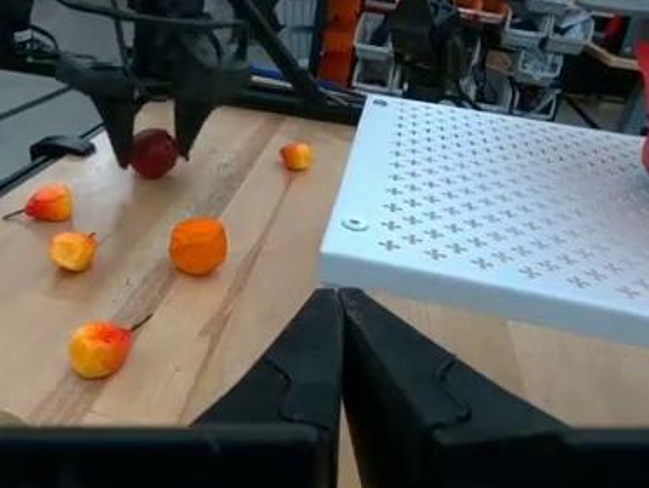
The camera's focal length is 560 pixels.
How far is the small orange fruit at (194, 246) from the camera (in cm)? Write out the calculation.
Real span ≈ 4.0 cm
Opposite edges: (169, 246), (226, 246)
Span in pixels = 226 - 169 = 57 px
Distance = focal length * real span / span in pixels = 560 * 4.0 / 57 = 39.3 cm
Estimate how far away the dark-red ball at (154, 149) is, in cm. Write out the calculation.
Real span ≈ 4.6 cm
Opposite edges: (154, 129), (154, 178)
Span in pixels = 178 - 129 = 49 px
Distance = focal length * real span / span in pixels = 560 * 4.6 / 49 = 52.6 cm
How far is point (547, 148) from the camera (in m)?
0.313
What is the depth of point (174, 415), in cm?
29.1
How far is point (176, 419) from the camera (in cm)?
29.0
